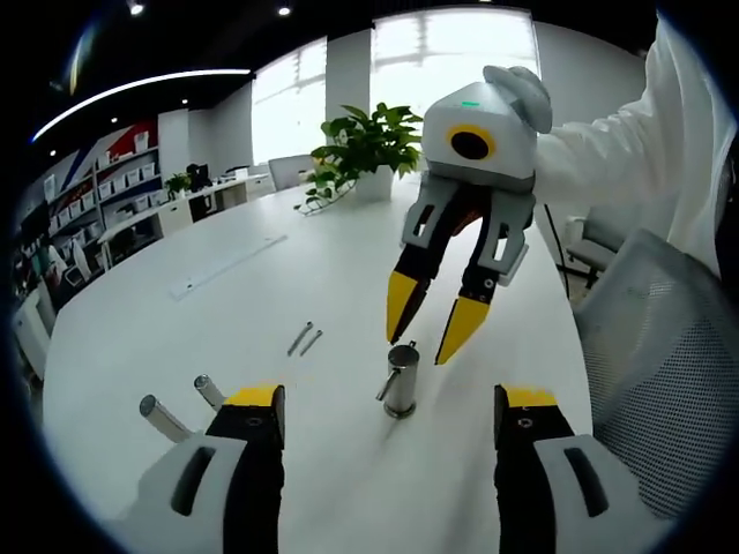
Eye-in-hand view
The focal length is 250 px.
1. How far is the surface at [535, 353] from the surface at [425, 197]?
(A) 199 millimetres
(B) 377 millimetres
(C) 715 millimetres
A
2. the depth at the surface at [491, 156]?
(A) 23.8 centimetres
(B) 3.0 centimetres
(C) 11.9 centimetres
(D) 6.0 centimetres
C
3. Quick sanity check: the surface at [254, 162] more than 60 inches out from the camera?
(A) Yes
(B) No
A
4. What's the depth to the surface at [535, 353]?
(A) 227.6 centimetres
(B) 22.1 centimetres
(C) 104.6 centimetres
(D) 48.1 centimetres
B
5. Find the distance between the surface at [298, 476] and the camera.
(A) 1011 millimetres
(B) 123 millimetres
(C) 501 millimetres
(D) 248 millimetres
B
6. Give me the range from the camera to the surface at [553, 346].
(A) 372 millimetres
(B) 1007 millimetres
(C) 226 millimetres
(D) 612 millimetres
C
